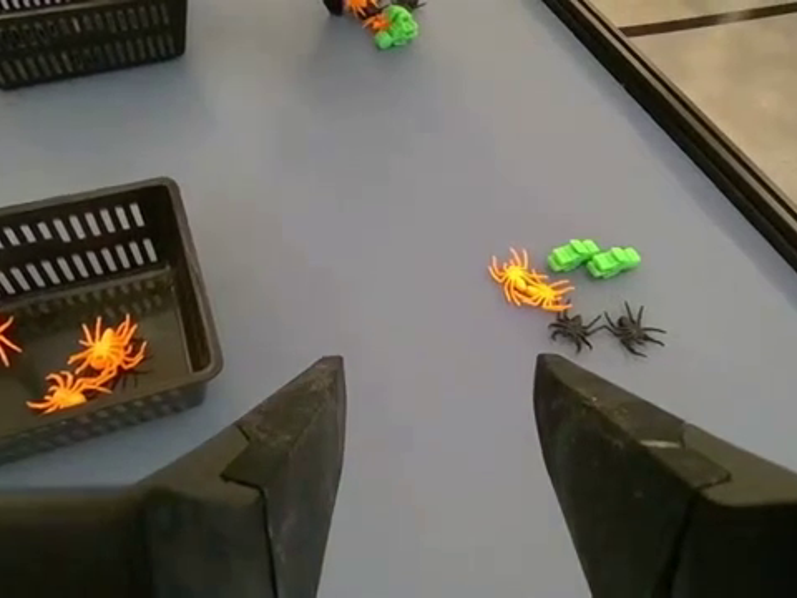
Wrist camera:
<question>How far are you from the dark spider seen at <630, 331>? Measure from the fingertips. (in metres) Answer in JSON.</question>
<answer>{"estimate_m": 0.235}</answer>
